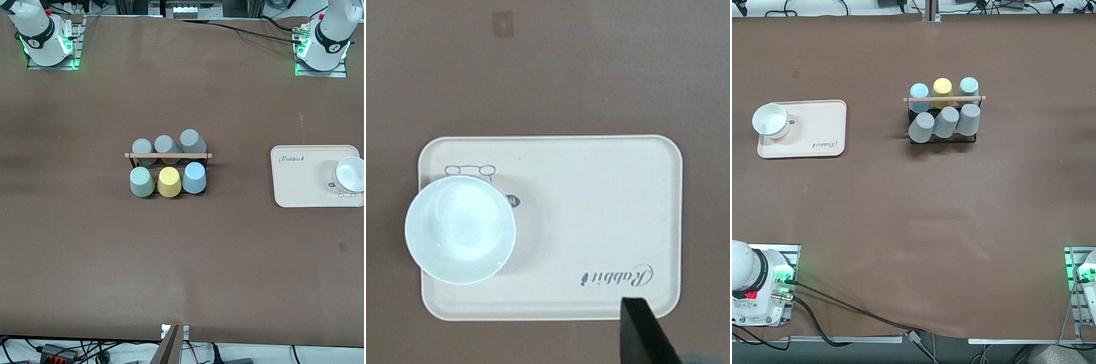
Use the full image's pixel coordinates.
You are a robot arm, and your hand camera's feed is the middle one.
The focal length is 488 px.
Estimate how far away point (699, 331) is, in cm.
58.3
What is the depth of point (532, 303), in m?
0.581
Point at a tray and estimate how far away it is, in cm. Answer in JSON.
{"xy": [606, 195], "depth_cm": 57.1}
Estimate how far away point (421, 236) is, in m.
0.543
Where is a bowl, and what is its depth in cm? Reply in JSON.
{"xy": [462, 231], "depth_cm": 56.0}
